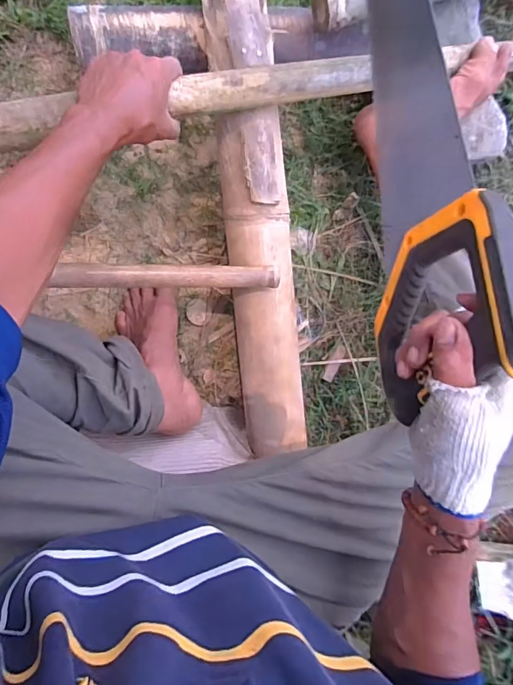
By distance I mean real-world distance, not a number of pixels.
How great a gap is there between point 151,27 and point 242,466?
0.576 metres

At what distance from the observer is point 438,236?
1.034ft

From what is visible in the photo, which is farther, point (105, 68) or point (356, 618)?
point (356, 618)

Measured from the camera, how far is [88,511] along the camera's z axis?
0.422 metres

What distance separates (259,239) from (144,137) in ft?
0.639

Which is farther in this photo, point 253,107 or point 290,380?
point 290,380

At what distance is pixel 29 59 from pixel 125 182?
9.18 inches

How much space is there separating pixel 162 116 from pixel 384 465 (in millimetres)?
445

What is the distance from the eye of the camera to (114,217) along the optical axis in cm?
68.0

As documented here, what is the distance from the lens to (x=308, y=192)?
702 millimetres

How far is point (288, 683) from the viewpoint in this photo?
10.41 inches

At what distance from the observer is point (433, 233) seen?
32.2 centimetres

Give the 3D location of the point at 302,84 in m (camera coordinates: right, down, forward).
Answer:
(0.056, -0.318, 0.520)

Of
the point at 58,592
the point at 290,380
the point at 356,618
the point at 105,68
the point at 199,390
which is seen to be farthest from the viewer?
the point at 199,390

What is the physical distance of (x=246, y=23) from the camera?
1.702ft

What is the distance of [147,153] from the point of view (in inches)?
26.57

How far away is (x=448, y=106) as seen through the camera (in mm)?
308

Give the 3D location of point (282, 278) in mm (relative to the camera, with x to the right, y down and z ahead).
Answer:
(35, -91, 605)

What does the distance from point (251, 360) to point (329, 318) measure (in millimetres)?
194

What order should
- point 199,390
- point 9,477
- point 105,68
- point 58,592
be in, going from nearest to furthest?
point 58,592 → point 9,477 → point 105,68 → point 199,390

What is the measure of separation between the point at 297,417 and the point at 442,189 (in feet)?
1.320

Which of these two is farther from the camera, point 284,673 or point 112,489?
point 112,489

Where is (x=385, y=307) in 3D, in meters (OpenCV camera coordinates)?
(0.109, -0.032, 0.381)
